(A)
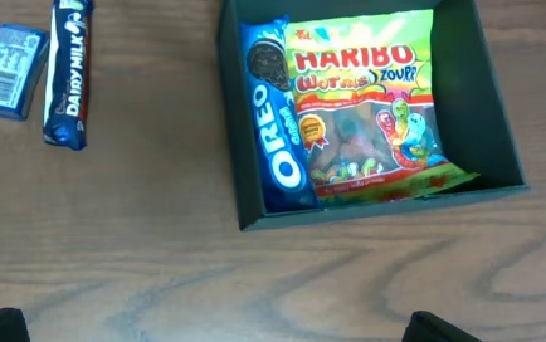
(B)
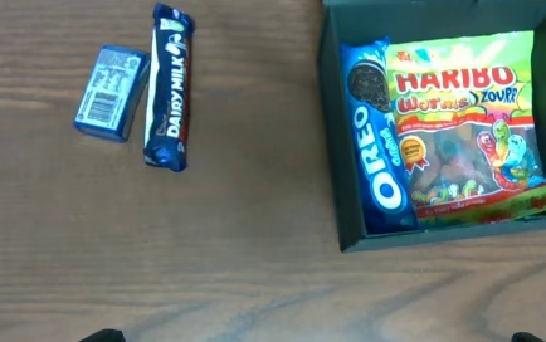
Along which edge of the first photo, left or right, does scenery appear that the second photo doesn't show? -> right
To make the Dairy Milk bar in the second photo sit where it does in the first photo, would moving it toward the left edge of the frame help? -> yes
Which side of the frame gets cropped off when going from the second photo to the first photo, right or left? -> left
